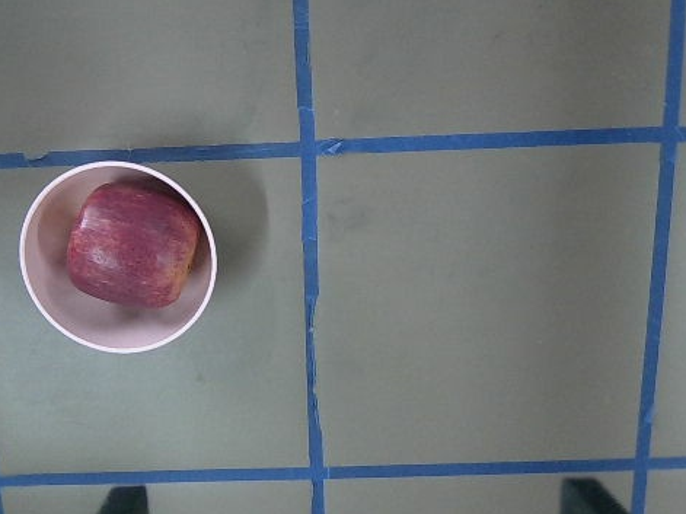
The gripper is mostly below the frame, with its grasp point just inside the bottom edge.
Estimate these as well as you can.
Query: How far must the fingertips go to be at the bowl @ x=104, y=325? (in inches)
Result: around 12.0 in
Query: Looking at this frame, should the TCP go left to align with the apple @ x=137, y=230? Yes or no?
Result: yes
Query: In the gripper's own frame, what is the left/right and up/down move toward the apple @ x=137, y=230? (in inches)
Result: 4.3 in to the left, then 1.8 in up
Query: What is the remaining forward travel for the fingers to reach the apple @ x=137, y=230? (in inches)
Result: around 9.6 in
